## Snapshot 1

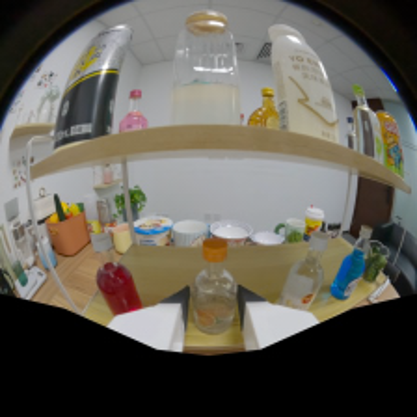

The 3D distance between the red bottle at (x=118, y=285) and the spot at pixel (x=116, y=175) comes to 1473 millimetres.
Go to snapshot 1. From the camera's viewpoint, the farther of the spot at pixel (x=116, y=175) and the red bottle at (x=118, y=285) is the spot at pixel (x=116, y=175).
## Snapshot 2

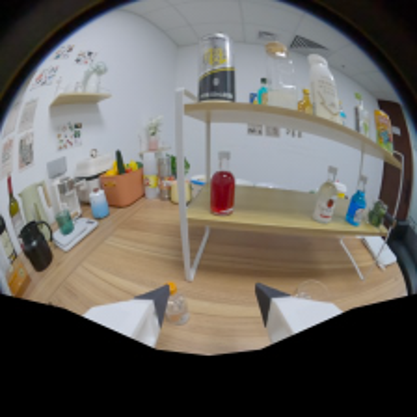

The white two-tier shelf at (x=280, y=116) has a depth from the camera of 176 millimetres.
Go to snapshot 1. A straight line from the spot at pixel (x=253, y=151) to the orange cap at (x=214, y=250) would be 67 millimetres long.
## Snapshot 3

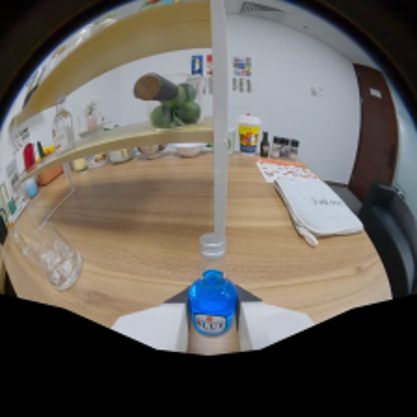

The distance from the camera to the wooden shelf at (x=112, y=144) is 128 millimetres.
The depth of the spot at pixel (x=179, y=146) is 561 millimetres.
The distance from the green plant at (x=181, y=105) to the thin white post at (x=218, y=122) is 43 millimetres.
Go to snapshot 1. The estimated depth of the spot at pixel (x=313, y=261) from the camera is 118 millimetres.
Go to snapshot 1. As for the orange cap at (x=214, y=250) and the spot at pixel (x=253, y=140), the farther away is the orange cap at (x=214, y=250).
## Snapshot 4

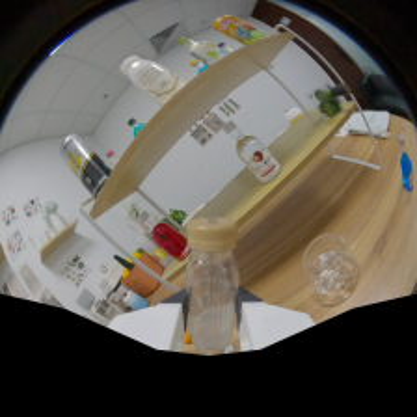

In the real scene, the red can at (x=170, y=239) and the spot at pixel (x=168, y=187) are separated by 1934 millimetres, point to point.
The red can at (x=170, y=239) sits 247 millimetres from the camera.
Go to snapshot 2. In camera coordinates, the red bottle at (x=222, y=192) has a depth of 243 millimetres.
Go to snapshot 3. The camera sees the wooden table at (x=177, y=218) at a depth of 282 millimetres.
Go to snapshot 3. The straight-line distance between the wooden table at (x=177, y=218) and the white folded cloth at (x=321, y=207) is 282 millimetres.
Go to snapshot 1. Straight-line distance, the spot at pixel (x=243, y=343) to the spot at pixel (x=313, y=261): 101 millimetres.
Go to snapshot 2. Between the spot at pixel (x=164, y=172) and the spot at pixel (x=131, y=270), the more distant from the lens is the spot at pixel (x=164, y=172).
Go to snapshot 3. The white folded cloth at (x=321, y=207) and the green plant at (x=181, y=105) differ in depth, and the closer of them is the green plant.
